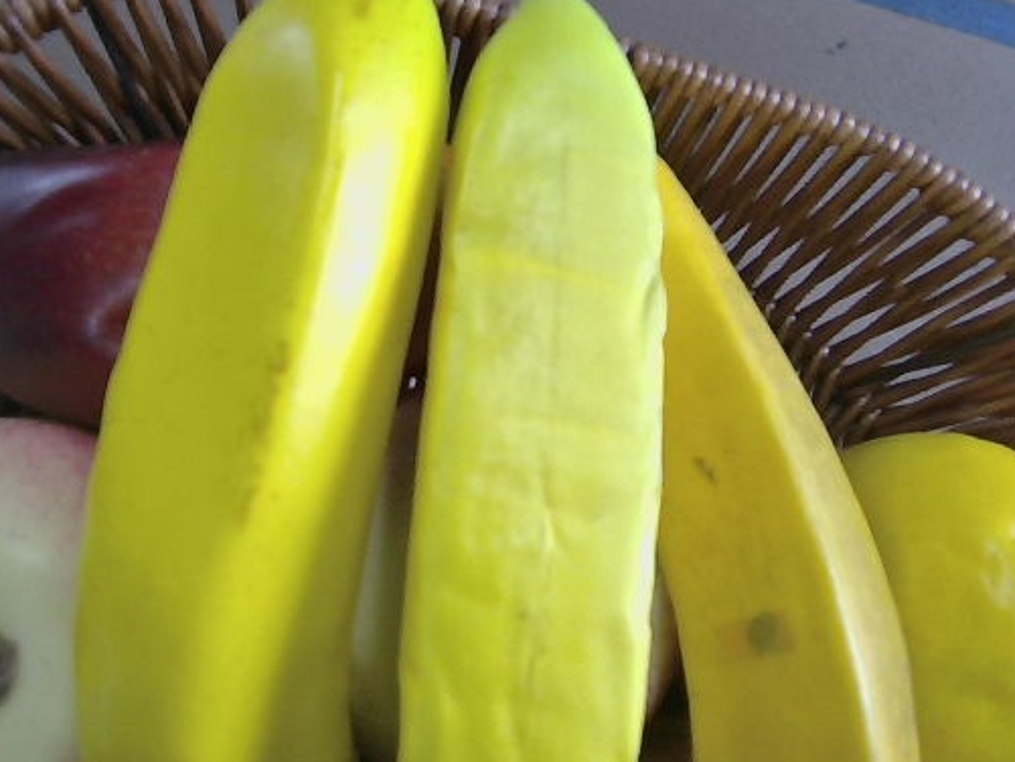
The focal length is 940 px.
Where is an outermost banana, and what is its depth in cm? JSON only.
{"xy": [268, 333], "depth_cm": 12.7}
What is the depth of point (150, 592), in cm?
12.8
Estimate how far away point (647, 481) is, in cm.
12.7
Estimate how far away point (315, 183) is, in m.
0.129
